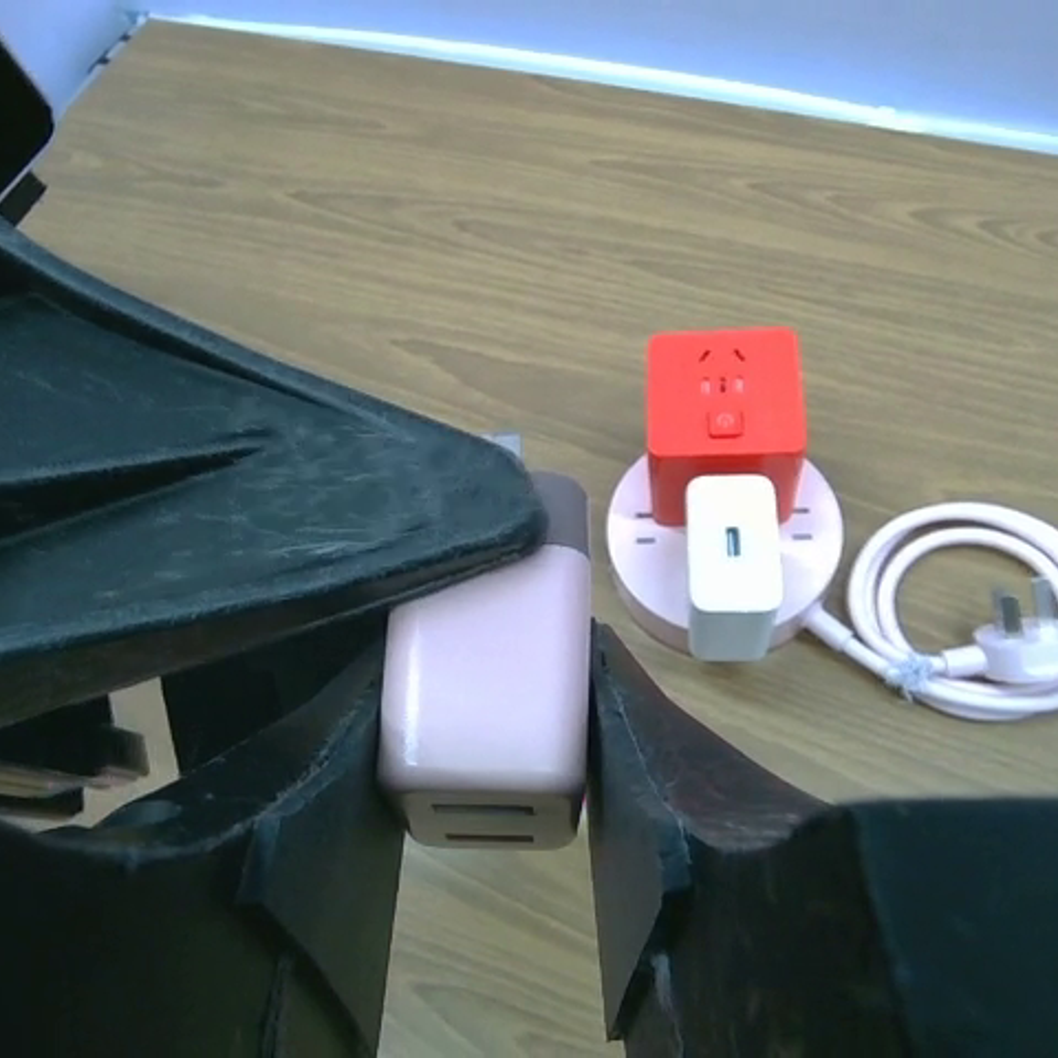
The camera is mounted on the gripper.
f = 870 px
At full length, the white plug at (732, 508) measures close to 72 mm.
The estimated width of the white plug at (732, 508) is 32 mm.
The range from the camera to the white disc is 376 mm.
